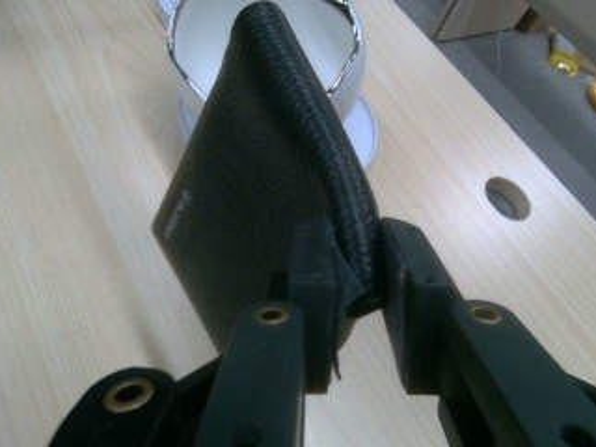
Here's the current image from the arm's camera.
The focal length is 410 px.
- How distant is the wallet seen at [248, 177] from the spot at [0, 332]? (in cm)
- About 17.0 centimetres.
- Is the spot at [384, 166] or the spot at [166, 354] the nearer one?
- The spot at [166, 354].
